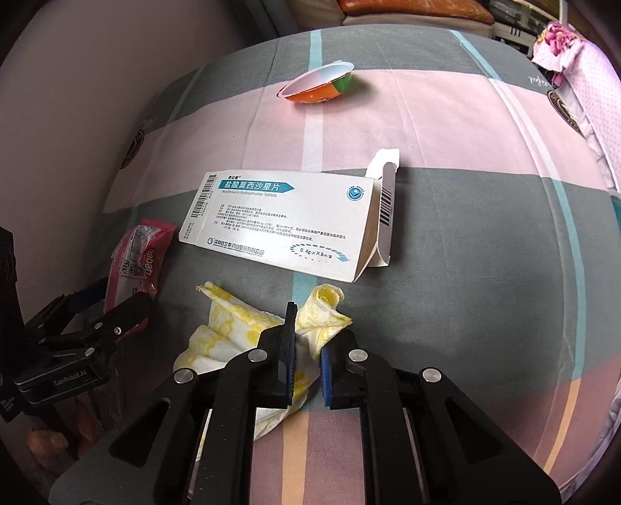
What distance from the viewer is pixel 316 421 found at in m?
0.12

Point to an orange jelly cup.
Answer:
(318,83)

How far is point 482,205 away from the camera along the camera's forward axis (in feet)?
0.41

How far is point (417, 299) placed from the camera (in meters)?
0.12

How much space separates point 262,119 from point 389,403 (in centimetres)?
23.1

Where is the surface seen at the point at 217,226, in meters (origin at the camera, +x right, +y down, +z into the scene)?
(-0.058, -0.016, 0.147)

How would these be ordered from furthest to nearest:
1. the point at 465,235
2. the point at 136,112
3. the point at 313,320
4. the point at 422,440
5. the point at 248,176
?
the point at 136,112 → the point at 248,176 → the point at 465,235 → the point at 313,320 → the point at 422,440

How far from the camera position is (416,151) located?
14.9cm

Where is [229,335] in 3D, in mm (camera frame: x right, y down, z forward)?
(-44, 48, 124)

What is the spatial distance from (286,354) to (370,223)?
0.08 m

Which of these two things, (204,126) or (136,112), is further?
(136,112)

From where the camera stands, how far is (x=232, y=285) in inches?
6.17

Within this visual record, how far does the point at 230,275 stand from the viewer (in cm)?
15.9

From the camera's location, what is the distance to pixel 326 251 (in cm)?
12.3

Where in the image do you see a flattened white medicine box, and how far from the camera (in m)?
[287,223], 0.133 m

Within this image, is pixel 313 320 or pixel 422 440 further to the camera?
pixel 313 320

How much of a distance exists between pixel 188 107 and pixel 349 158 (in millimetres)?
254

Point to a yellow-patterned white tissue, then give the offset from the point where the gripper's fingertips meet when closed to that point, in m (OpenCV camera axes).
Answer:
(233, 330), offset (-0.042, 0.008, -0.006)

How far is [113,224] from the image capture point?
0.741ft

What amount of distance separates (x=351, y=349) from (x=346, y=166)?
0.12 meters
